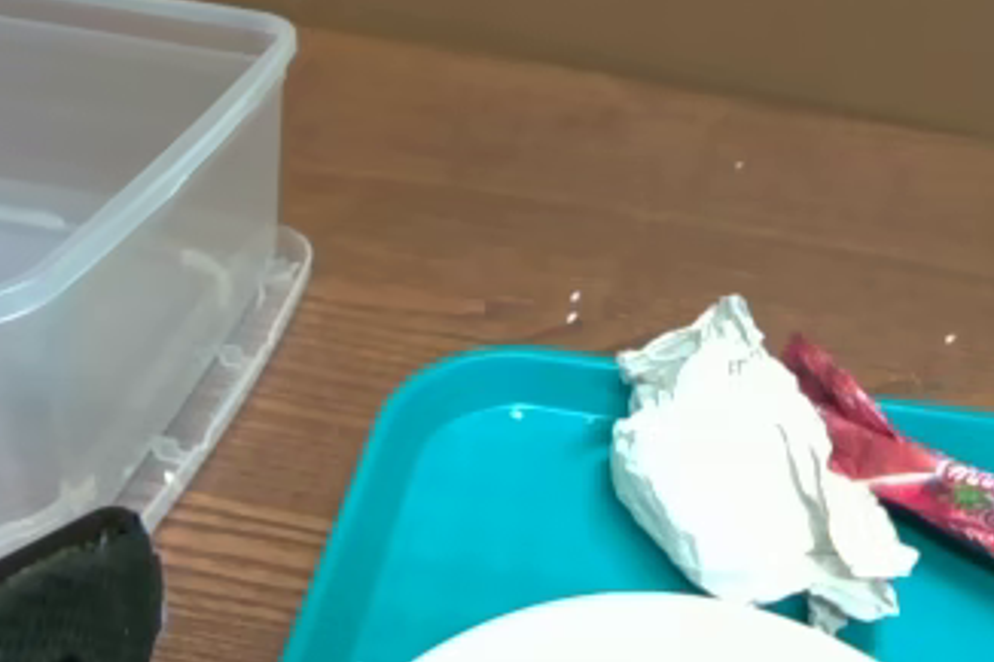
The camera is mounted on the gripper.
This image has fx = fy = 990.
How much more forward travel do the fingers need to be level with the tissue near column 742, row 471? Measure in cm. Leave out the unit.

16.0

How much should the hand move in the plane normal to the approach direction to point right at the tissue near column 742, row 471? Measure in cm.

right 3.2 and down 12.6

